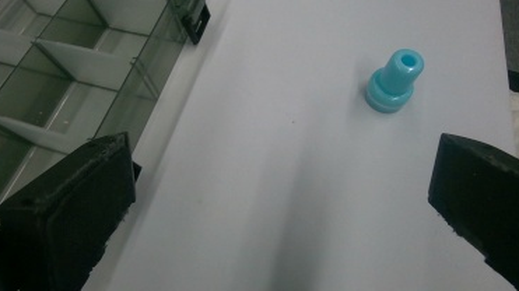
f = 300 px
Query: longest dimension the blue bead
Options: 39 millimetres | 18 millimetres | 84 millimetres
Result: 39 millimetres
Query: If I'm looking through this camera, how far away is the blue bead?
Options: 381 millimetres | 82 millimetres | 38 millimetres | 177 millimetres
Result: 177 millimetres
